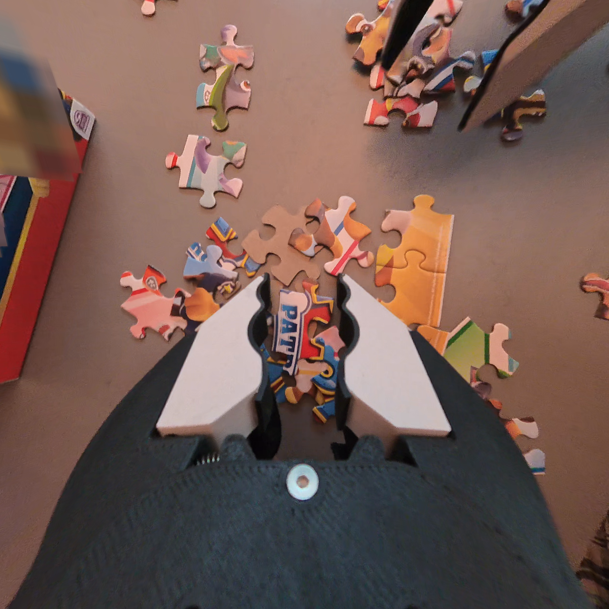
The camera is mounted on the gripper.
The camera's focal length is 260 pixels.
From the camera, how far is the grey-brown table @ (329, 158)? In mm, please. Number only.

153

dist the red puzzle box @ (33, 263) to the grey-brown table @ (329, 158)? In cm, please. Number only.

19.1

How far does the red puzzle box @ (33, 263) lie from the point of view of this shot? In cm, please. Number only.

15.5

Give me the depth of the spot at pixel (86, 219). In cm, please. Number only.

16.6

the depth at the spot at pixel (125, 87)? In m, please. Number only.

0.163

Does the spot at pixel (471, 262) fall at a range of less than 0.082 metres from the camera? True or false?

false

